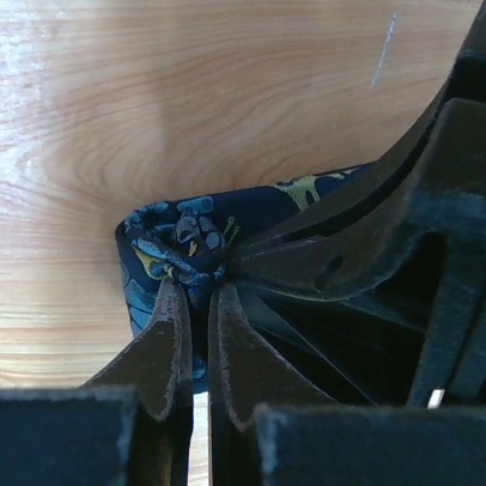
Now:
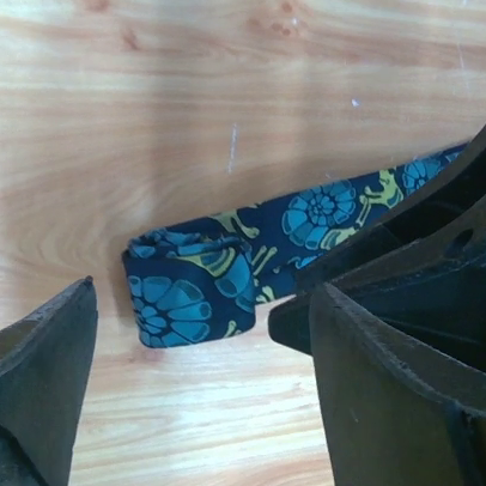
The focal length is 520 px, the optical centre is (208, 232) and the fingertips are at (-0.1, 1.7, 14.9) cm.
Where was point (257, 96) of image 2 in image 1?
out of view
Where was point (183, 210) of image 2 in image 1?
[294, 139]
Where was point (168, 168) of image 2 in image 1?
[288, 76]
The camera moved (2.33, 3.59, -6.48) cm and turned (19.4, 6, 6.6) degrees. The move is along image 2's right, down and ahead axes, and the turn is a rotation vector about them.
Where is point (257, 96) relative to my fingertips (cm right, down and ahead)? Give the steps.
Match in image 1: out of view, so can't triangulate
Estimated depth ~ 24.8 cm
Right of the camera = (x - centre x) * depth / focal length = (257 - 208) * 24.8 / 520 = 2.3 cm
Down from the camera = (y - centre y) * depth / focal length = (96 - 232) * 24.8 / 520 = -6.5 cm
Offset = (right, down, depth) - fingertips = (2.3, -6.5, 24.8) - (-0.1, 1.7, 14.9) = (2.4, -8.2, 9.9) cm
Would closing now pinch that exact spot? no
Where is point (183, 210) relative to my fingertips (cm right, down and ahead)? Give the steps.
Match in image 1: (294, 139)
Lens distortion: small
Without the rotation = (294, 139) rotated by (-19.4, -6, -6.6) degrees = (237, 311)
Shift in y = 311 - 210 = 101 px
Pixels from centre = 311 - 232 = 79 px
Depth = (focal length * move down - pixels from centre * move ahead) / shift = (520 * 3.59 - 79 * (-6.48)) / 101 = (1866.8 - (-511.92)) / 101 = 2378.72 / 101 = 23.6 cm
Right of the camera = (x - centre x) * depth / focal length = (183 - 208) * 23.6 / 520 = -1.1 cm
Down from the camera = (y - centre y) * depth / focal length = (210 - 232) * 23.6 / 520 = -1.0 cm
Offset = (right, down, depth) - fingertips = (-1.1, -1.0, 23.6) - (-0.1, 1.7, 14.9) = (-1.0, -2.7, 8.7) cm
Would closing now pinch that exact spot? no
